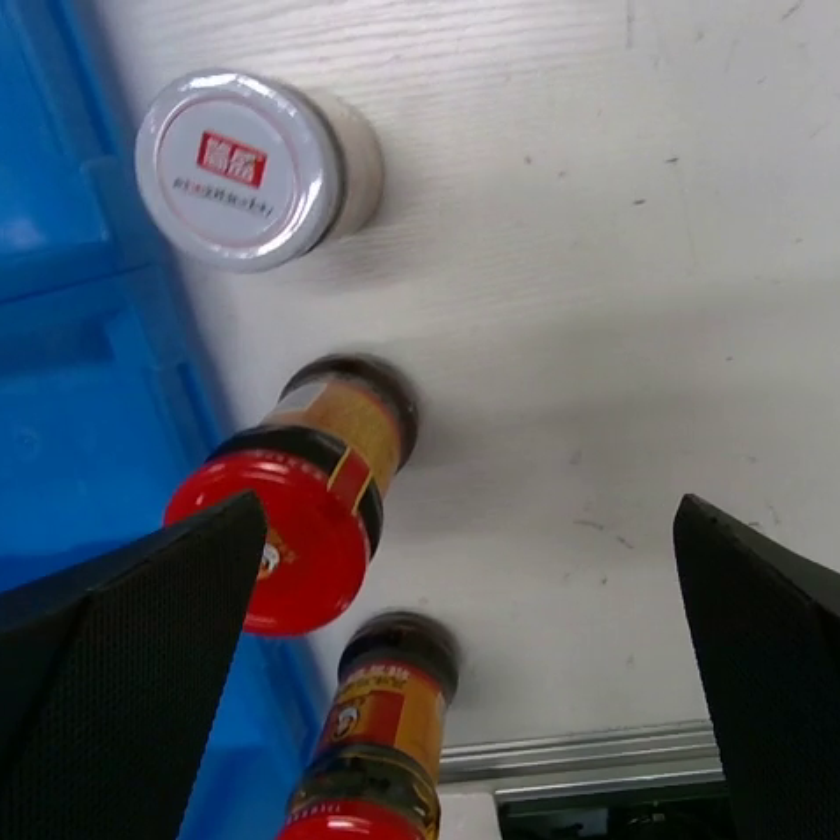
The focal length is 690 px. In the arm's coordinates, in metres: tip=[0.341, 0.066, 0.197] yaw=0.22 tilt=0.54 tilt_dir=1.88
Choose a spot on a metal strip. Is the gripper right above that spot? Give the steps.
Metal strip: at (677, 754)
Spot straight below the gripper: (504, 331)
Error right in the image ≈ 0.109 m
Error up in the image ≈ -0.262 m
Image right, in the arm's axes = (cos(yaw), sin(yaw)) = (cos(0.22), sin(0.22)) = (0.976, 0.218)
Image up, in the arm's axes = (-sin(yaw), cos(yaw)) = (-0.218, 0.976)
Move = error right · image right + error up · image up = 0.109 · (0.976, 0.218) + (-0.262) · (-0.218, 0.976) = (0.163, -0.232) m
Target = tip + move = (0.341, 0.066) + (0.163, -0.232) = (0.504, -0.166) m
Length of the move = √(0.163² + (-0.232)²) = 0.284 m
Lined up (within 0.02 m)? 0.284 ≥ 0.02, so no
